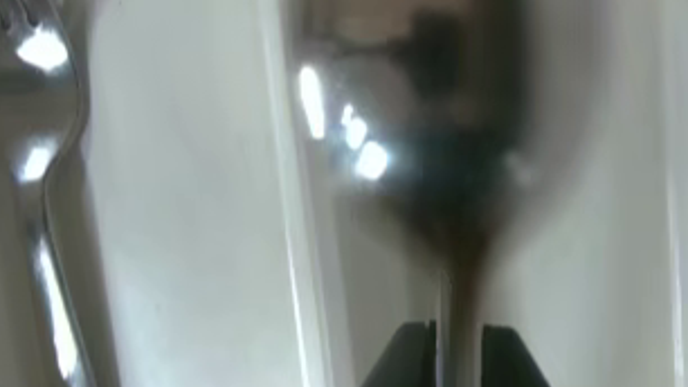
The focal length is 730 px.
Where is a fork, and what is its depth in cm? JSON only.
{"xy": [25, 95], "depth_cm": 18.2}
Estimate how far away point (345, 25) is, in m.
0.18
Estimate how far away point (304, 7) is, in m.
0.18
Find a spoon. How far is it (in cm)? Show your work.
Location: (410, 43)
Endpoints: (316, 139), (524, 123)
Apparent size = sqrt((524 - 316)^2 + (139 - 123)^2) = 209 px
Real size ≈ 5.4 cm
Depth = focal length * real size / apparent size = 730 * 5.4 / 209 = 18.9 cm
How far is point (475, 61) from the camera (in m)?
0.19
